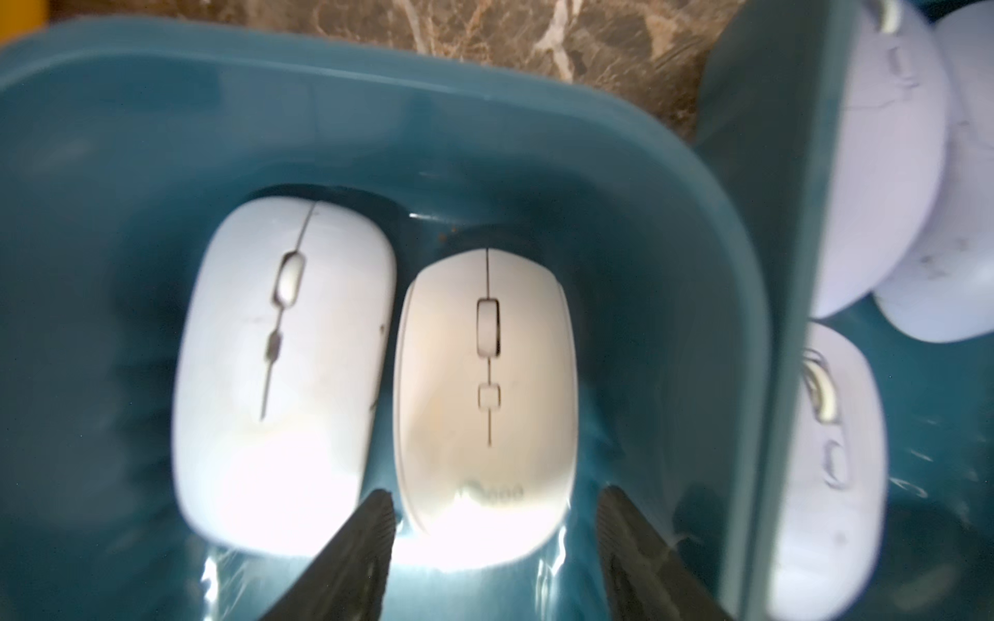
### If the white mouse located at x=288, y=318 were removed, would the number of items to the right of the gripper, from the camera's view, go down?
no

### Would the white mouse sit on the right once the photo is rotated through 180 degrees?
yes

